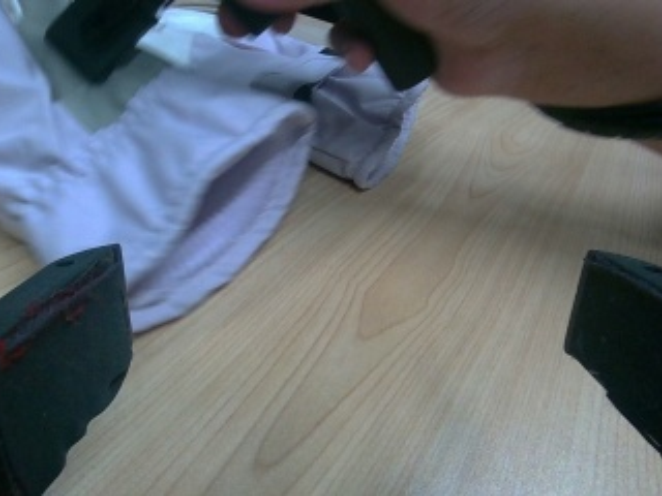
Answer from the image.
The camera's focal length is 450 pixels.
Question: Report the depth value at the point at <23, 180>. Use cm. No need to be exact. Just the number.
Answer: 16

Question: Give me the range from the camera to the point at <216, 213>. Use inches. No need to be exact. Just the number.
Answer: 7

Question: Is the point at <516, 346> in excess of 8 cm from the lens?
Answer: yes

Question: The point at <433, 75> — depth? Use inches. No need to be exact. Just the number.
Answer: 8

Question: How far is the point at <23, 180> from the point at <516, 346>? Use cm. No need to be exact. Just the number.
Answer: 19

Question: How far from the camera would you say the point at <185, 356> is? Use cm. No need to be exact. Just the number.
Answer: 14

